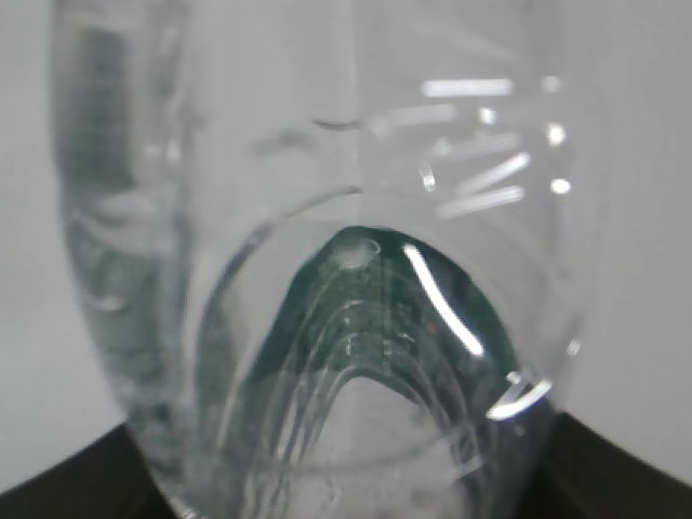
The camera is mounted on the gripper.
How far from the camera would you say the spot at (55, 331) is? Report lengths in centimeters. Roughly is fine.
25 centimeters
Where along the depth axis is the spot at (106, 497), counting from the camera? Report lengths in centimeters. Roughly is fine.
6 centimeters
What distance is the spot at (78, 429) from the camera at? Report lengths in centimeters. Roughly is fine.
28 centimeters
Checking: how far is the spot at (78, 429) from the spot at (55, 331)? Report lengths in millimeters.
62 millimeters
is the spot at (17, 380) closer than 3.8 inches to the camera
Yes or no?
no
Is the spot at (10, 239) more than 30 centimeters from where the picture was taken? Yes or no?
no
